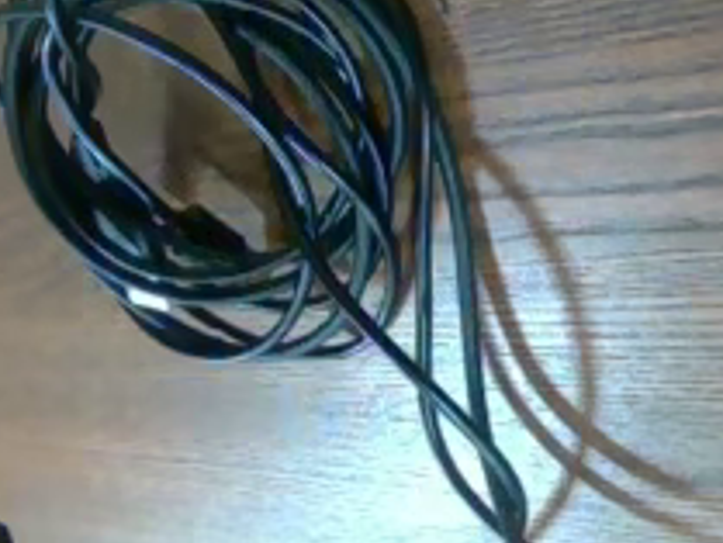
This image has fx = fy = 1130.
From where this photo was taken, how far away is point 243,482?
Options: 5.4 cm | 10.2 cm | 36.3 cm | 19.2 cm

36.3 cm

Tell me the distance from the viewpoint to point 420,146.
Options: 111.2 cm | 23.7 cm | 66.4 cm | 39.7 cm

23.7 cm

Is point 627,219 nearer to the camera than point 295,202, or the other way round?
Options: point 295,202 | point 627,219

point 627,219

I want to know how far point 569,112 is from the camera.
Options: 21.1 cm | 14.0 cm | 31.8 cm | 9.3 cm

21.1 cm

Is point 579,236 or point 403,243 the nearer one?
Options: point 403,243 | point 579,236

point 579,236

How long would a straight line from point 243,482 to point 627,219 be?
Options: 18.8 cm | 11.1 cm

18.8 cm

